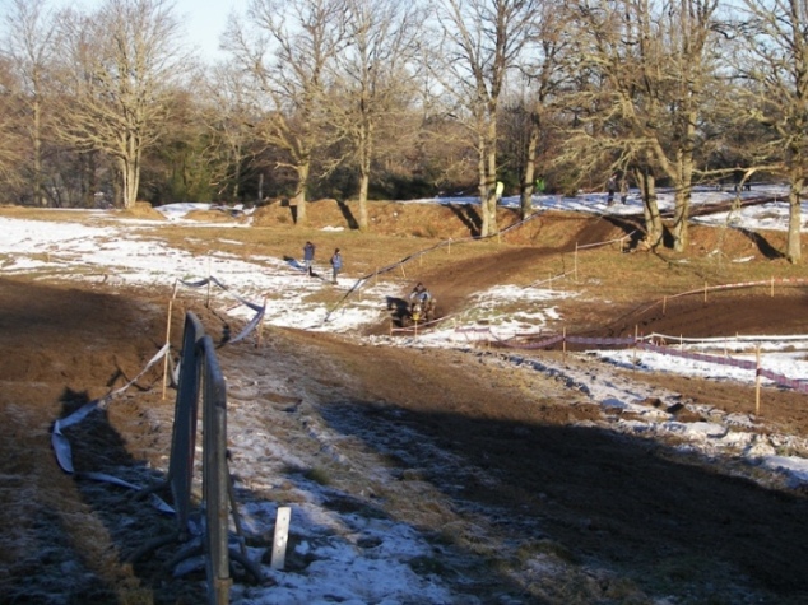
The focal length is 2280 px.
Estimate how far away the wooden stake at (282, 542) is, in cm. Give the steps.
Edges: (284, 506), (276, 570)
Physical size ≈ 31.1 cm
Size in pixels = √((284 - 276)² + (570 - 506)²) = 64 px
Depth = focal length · physical size / size in pixels = 2280 · 31.1 / 64 = 1107.9 cm
